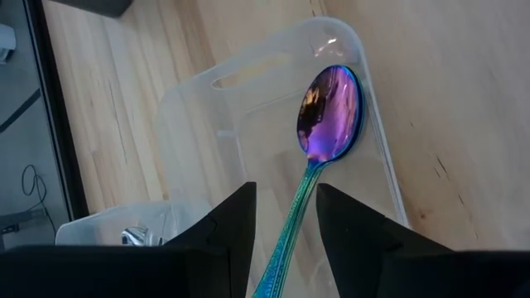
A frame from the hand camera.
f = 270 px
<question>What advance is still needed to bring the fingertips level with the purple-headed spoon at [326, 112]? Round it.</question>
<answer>about 3 inches</answer>
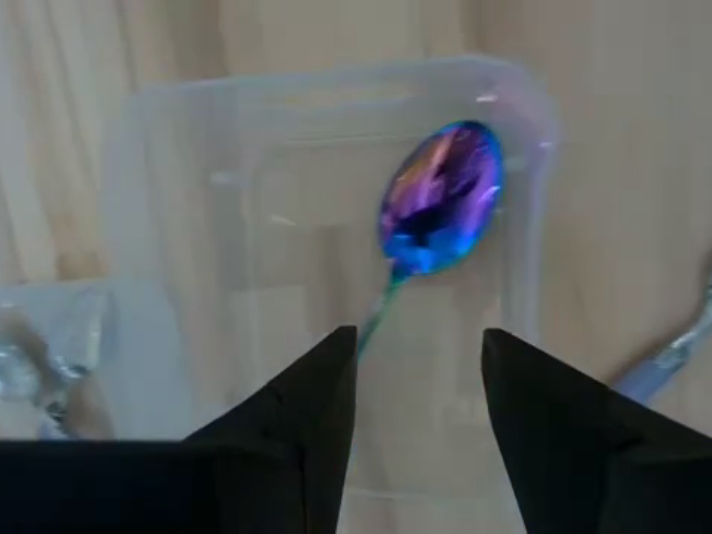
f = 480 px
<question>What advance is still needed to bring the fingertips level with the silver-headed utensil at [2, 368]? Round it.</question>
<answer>about 5 inches</answer>
